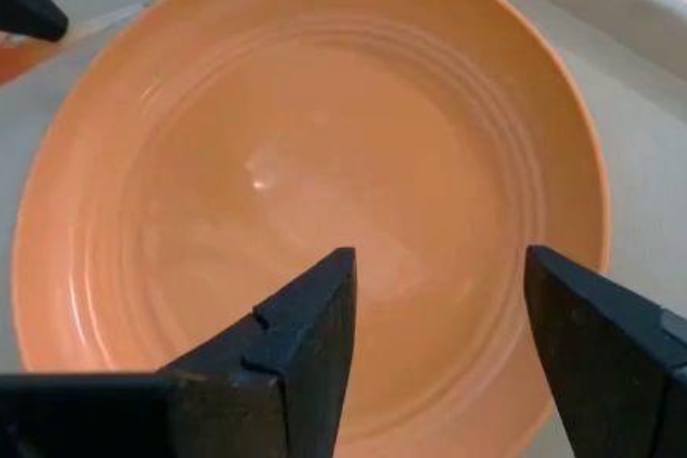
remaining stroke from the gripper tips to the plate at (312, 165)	5.2 in
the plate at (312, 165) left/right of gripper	Left
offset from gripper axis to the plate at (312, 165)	Left: 2.1 in / down: 0.9 in
